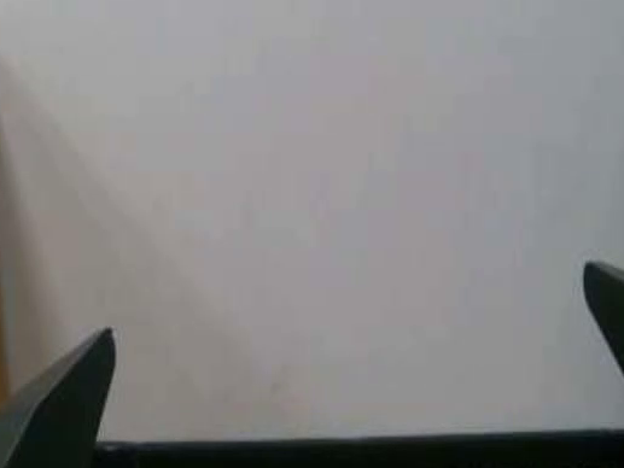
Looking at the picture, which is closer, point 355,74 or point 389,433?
point 355,74

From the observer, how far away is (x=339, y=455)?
765 mm

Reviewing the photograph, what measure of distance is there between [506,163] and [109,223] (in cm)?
47.0

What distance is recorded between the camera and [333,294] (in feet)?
2.35

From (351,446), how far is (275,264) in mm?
213

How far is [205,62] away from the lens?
2.113 ft

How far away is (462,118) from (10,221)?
20.83 inches

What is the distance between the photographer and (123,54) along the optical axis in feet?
2.09

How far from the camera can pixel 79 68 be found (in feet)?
2.08

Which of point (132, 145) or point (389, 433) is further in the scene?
point (389, 433)

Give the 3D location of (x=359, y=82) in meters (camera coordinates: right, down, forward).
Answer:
(0.054, -0.129, 0.661)

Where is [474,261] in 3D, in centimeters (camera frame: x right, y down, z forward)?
(20.1, 2.4, 72.0)

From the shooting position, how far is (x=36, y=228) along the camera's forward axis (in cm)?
67.1

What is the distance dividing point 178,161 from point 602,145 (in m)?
0.50

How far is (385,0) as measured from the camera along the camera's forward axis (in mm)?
642

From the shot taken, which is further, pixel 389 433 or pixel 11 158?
pixel 389 433

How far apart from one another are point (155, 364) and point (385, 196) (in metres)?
0.32

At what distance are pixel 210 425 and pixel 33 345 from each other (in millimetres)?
227

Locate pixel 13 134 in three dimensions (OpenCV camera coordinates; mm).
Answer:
(-331, -83, 646)

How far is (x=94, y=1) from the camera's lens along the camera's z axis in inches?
24.48

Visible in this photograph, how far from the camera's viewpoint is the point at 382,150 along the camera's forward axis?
0.68 meters
